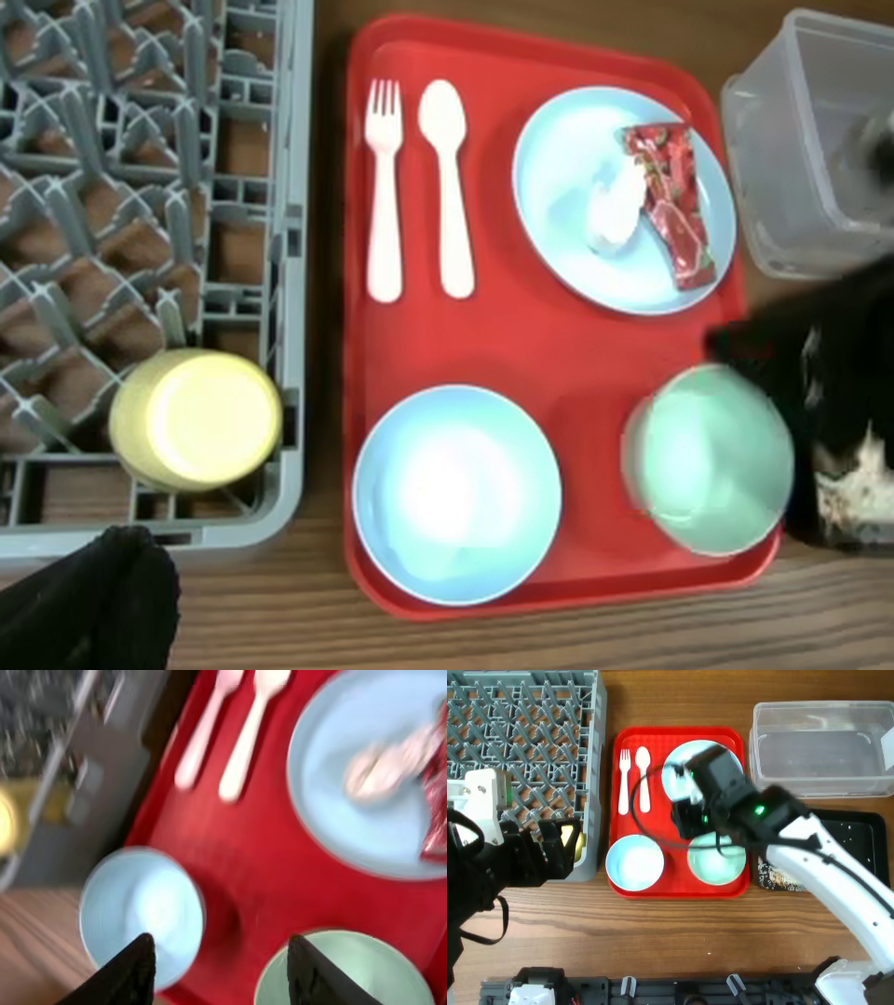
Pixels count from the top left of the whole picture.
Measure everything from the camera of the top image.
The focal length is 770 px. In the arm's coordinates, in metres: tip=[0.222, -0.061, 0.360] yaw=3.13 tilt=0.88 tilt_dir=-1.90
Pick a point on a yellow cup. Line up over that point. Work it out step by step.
Yellow cup: at (196, 416)
Going straight down, the gripper lands at: (297, 580)
Error right in the picture: about -0.058 m
Error up in the picture: about 0.064 m
Picture right, in the arm's axes = (cos(yaw), sin(yaw)) = (cos(3.13), sin(3.13)) = (-1.000, 0.012)
Picture up, in the arm's axes = (-sin(yaw), cos(yaw)) = (-0.012, -1.000)
Move = error right * picture right + error up * picture up = -0.058 * (-1.000, 0.012) + 0.064 * (-0.012, -1.000) = (0.057, -0.065) m
Target = tip + move = (0.222, -0.061) + (0.057, -0.065) = (0.279, -0.126) m
Length of the move = sqrt(0.057^2 + (-0.065)^2) = 0.086 m
Lined up to begin with (within 0.02 m)? 0.086 >= 0.02, so no
